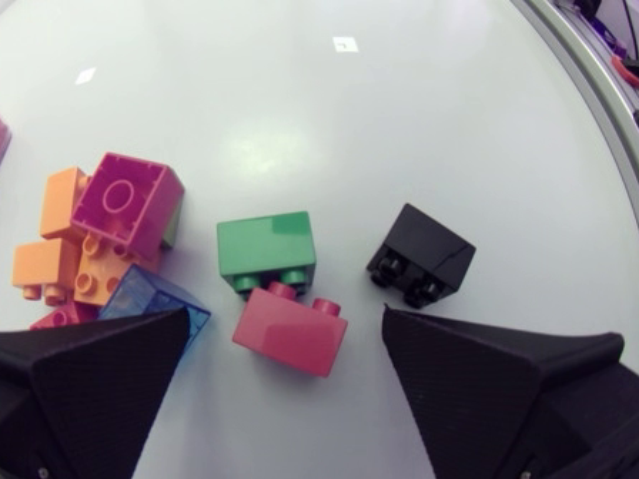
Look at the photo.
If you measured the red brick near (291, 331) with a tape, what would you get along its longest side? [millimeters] Around 31 mm.
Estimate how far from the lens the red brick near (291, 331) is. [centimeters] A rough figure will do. Around 9 cm.
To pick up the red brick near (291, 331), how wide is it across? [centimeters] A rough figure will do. Around 2 cm.
